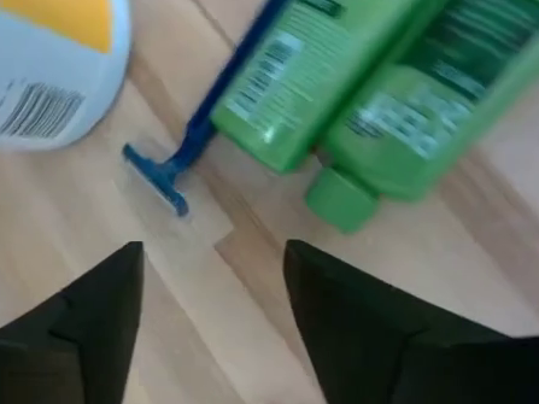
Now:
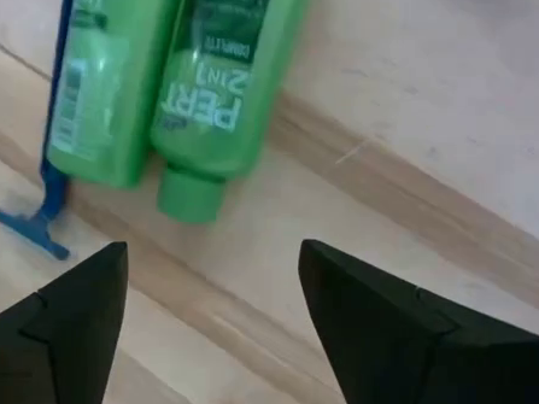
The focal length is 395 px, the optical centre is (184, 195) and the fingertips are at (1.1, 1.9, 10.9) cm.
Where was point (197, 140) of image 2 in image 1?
[384, 155]
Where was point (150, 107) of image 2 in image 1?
[338, 106]
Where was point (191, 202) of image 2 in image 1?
[344, 206]
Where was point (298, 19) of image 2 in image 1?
[534, 77]
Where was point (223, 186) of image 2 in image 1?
[376, 203]
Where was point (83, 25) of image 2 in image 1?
[312, 8]
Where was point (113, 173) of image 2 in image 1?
[279, 154]
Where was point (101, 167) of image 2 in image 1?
[271, 144]
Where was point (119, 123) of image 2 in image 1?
[307, 110]
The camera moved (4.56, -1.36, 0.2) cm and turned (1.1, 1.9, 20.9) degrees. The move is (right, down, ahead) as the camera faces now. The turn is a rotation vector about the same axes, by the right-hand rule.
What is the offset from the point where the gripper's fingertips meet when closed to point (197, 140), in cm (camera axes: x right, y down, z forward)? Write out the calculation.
Match in image 1: (384, 155)
Lens distortion: small
With the camera's turn undone = (384, 155) rotated by (-1.1, -1.9, -20.9) degrees = (342, 98)
Shift in x = 342 - 197 = 145 px
Pixels from centre = 342 - 184 = 158 px
Depth = (focal length · move right - pixels from centre · move ahead) / shift = (395 · 4.56 - 158 · 0.2) / 145 = (1801.2 - 31.6) / 145 = 1769.6 / 145 = 12.2 cm
Right of the camera = (x - centre x) · depth / focal length = (197 - 184) · 12.2 / 395 = 0.4 cm
Down from the camera = (y - centre y) · depth / focal length = (140 - 195) · 12.2 / 395 = -1.7 cm
From the fingertips = (right, down, depth) - fingertips = (0.4, -1.7, 12.2) - (1.1, 1.9, 10.9) = (-0.7, -3.6, 1.3) cm
If I closed now, would that point be between the fingertips? no
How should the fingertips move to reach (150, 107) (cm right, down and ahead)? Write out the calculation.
Match in image 1: (338, 106)
Lens distortion: small
With the camera's turn undone = (338, 106) rotated by (-1.1, -1.9, -20.9) degrees = (283, 69)
Shift in x = 283 - 150 = 133 px
Pixels from centre = 283 - 184 = 99 px
Depth = (focal length · move right - pixels from centre · move ahead) / shift = (395 · 4.56 - 99 · 0.2) / 133 = (1801.2 - 19.8) / 133 = 1781.4 / 133 = 13.4 cm
Right of the camera = (x - centre x) · depth / focal length = (150 - 184) · 13.4 / 395 = -1.2 cm
Down from the camera = (y - centre y) · depth / focal length = (107 - 195) · 13.4 / 395 = -3.0 cm
From the fingertips = (right, down, depth) - fingertips = (-1.2, -3.0, 13.4) - (1.1, 1.9, 10.9) = (-2.3, -4.9, 2.5) cm
If I closed now, would that point be between the fingertips? no
